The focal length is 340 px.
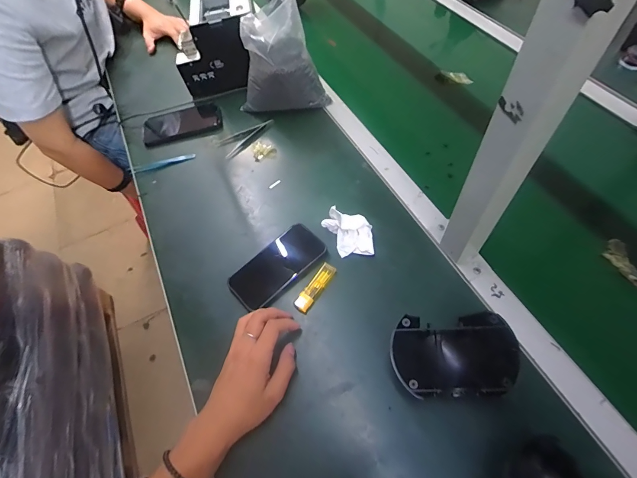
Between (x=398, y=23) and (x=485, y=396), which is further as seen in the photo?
(x=398, y=23)

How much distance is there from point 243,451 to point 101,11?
3.400ft

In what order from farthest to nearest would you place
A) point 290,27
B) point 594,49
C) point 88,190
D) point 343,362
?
point 88,190
point 290,27
point 343,362
point 594,49

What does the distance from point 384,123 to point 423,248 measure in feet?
1.134

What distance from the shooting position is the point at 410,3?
4.527 feet

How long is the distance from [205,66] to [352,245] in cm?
51.7

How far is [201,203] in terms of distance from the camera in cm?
61.3

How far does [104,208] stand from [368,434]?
169.6cm

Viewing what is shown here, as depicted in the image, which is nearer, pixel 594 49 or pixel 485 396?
pixel 594 49

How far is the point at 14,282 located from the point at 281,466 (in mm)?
846

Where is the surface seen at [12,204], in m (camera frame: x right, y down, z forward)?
(-1.419, -0.161, 1.589)

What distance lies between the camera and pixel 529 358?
43.8cm

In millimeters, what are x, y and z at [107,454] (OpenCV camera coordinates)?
(-533, 543, 864)

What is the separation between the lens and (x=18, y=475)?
0.606 meters

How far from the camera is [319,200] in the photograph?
22.92 inches

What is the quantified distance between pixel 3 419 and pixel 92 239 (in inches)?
38.74

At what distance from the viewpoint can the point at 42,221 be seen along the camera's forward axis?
1606mm

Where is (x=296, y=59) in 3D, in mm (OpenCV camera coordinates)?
(-41, -330, 632)

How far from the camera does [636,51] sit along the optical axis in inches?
27.57

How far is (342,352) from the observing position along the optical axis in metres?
0.453

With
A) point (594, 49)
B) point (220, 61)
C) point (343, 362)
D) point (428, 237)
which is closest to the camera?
point (594, 49)

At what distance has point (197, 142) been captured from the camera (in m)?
0.693

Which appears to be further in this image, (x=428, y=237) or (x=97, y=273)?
(x=97, y=273)
